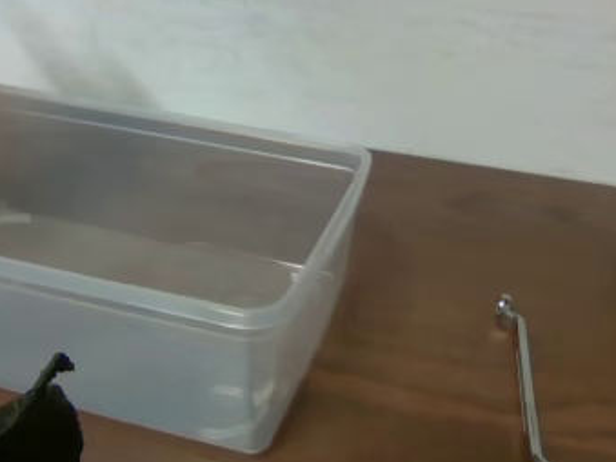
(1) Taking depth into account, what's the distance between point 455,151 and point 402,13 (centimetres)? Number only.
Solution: 15.0
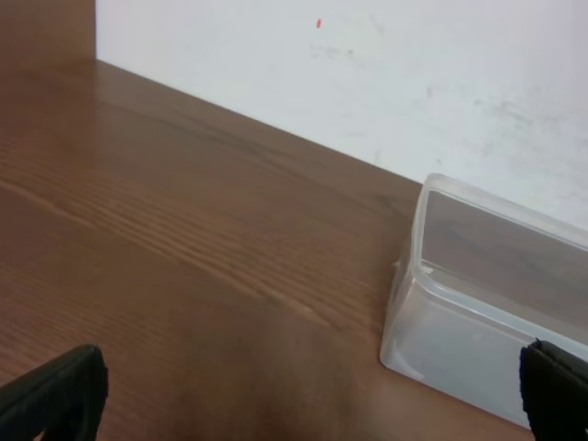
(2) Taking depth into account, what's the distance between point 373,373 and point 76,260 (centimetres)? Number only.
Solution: 24.6
